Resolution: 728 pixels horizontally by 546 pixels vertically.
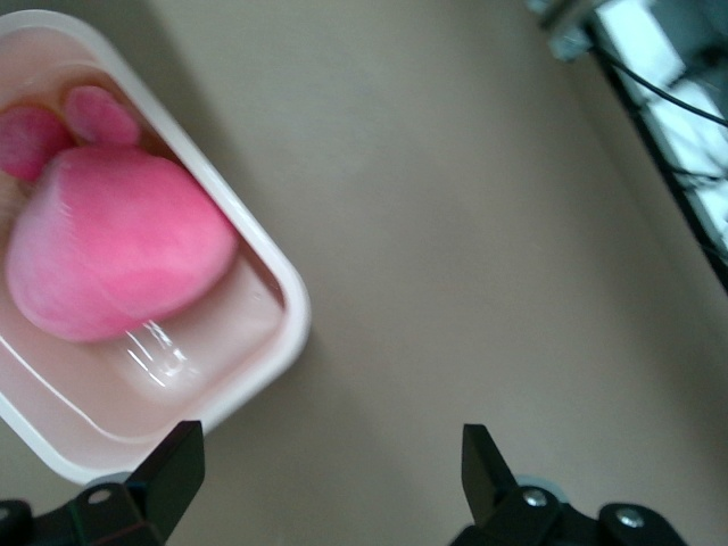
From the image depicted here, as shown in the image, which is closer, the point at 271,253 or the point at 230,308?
the point at 271,253

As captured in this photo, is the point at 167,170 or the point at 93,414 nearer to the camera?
the point at 167,170

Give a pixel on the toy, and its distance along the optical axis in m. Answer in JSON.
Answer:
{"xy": [114, 245], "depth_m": 0.324}

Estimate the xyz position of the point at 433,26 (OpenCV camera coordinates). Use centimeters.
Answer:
(7.3, -27.1, 47.7)

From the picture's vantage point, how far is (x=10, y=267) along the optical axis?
34.5cm

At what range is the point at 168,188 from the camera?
34.2 cm

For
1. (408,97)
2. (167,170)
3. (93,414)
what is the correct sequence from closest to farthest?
(167,170)
(93,414)
(408,97)

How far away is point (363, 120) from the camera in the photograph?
1.560ft

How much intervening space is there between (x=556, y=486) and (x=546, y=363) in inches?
5.70

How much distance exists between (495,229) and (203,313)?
326mm

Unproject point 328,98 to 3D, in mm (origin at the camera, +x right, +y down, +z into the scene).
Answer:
(-41, -190, 472)

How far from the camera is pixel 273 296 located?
1.474ft

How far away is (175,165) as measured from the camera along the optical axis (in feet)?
1.189

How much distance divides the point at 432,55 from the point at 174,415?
459 millimetres

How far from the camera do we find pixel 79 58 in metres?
0.352

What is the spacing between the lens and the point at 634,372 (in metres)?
0.508

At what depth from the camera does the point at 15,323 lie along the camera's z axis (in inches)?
15.36

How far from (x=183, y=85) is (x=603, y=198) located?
1.566 feet
